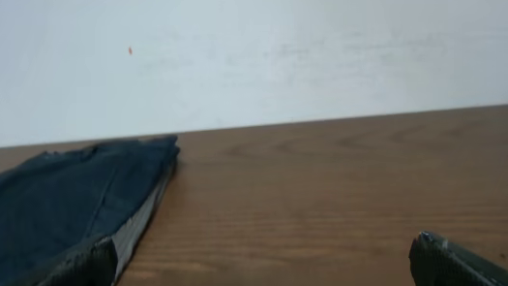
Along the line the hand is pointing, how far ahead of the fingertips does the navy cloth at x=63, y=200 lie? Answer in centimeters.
21.8 cm along the approach axis.
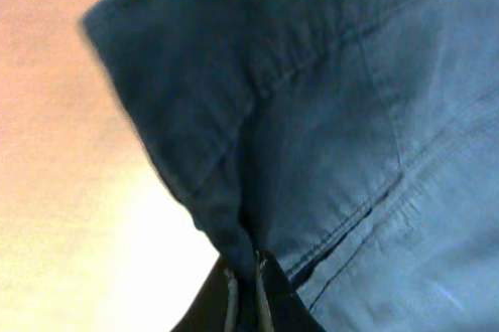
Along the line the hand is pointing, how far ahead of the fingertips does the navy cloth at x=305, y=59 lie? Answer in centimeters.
9.3 cm along the approach axis.
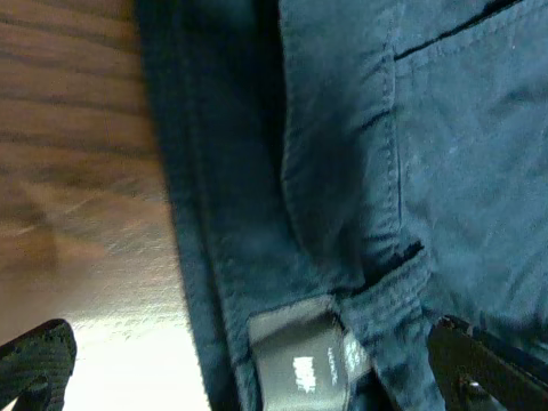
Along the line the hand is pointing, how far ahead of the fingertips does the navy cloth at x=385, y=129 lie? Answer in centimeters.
7.7 cm along the approach axis.
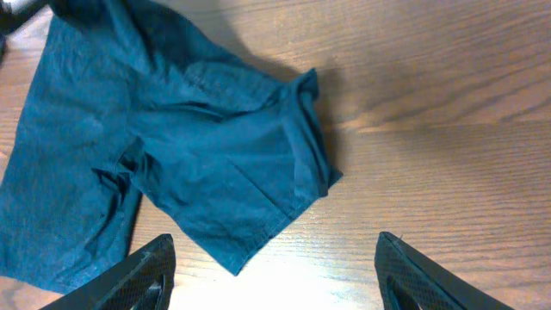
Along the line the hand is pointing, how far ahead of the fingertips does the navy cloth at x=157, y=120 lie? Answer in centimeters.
28.3 cm along the approach axis.
